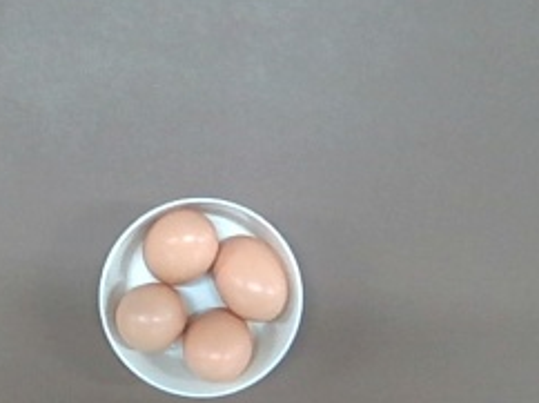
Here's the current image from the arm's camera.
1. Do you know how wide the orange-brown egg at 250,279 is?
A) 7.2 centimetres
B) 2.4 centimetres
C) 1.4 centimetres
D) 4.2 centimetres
D
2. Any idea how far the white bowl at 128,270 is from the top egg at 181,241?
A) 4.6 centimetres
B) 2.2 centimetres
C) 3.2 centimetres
A
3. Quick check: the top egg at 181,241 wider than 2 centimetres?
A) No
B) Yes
B
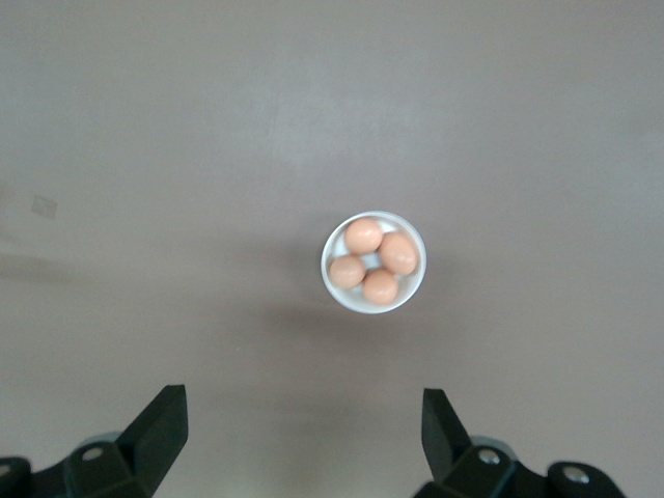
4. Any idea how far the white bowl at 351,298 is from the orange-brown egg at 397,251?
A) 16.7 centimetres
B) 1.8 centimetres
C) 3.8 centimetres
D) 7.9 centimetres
D
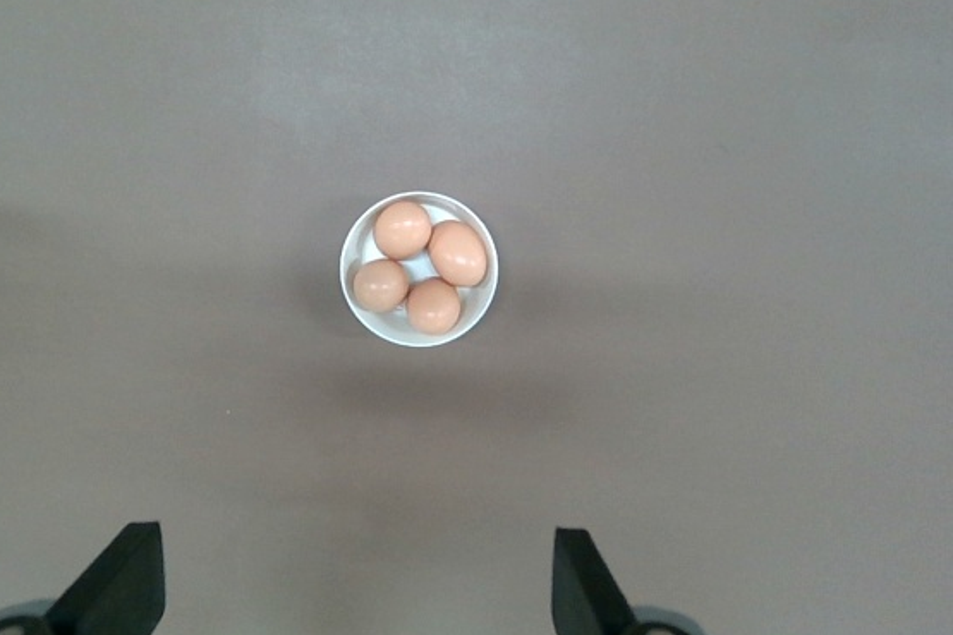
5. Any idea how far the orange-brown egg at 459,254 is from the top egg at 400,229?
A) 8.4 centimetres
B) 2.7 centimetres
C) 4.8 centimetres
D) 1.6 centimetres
C
